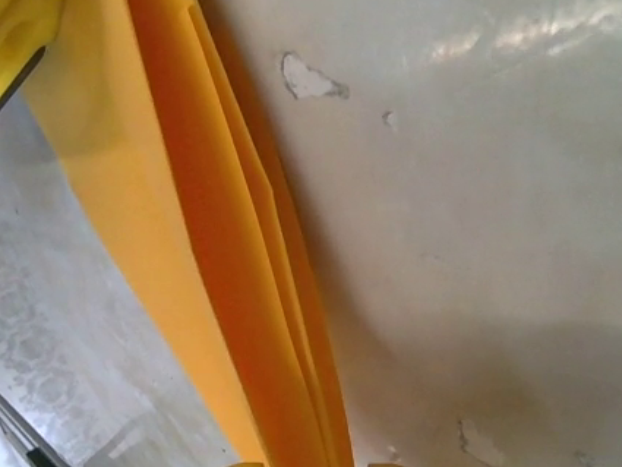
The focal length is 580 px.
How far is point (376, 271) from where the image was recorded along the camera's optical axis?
80 millimetres

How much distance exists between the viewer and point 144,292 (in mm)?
138

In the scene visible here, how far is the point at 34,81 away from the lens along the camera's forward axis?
142 millimetres

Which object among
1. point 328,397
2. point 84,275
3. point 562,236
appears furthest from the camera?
point 84,275

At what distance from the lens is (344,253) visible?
0.274ft

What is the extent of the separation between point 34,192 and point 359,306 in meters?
0.146

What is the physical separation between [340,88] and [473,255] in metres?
0.026

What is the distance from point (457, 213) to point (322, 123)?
0.022 metres

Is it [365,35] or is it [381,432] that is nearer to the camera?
[365,35]

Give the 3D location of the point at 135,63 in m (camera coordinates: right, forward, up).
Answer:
(-0.027, 0.090, 0.026)

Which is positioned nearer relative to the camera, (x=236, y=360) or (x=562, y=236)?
(x=562, y=236)

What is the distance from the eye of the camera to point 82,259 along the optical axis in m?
0.177

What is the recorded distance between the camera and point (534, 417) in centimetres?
6.8

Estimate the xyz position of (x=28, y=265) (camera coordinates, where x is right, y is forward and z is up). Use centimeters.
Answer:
(-11.7, 23.7, -1.3)

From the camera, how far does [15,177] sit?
0.658 feet

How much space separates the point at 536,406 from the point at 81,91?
10.6 centimetres

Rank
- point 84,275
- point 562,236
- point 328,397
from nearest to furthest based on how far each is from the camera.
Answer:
point 562,236, point 328,397, point 84,275

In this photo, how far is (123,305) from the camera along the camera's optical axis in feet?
0.542

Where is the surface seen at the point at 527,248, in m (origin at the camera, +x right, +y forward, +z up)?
(0.023, 0.061, -0.002)

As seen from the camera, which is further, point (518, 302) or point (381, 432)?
point (381, 432)

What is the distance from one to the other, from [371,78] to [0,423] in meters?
0.722

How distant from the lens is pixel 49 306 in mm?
240

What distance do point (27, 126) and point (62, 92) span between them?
0.046 metres
